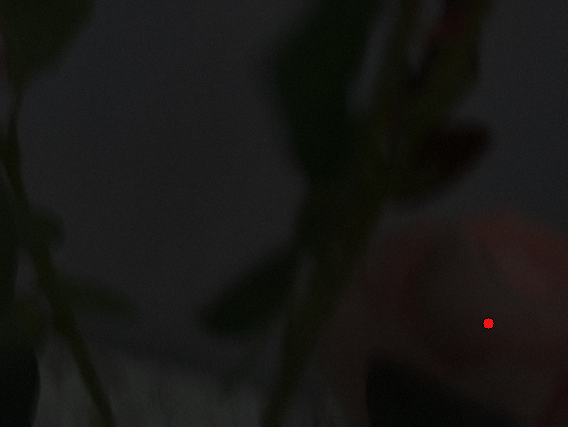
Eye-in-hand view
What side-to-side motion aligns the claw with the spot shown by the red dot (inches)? right by 2.2
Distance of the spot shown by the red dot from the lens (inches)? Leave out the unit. 4.3
